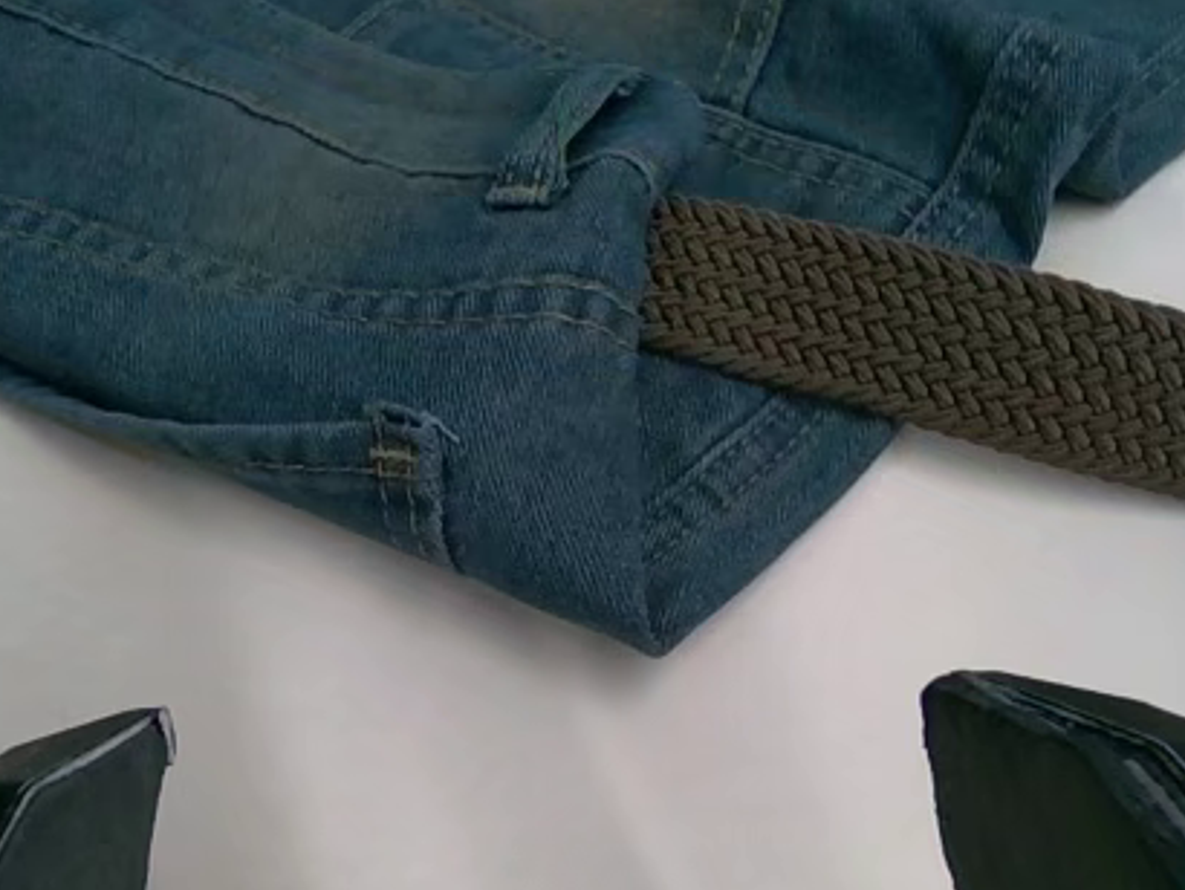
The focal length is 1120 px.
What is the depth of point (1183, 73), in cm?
26.2
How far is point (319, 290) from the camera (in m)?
0.213
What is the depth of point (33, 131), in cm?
23.6
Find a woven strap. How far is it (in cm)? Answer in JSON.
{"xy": [1027, 365], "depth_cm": 21.0}
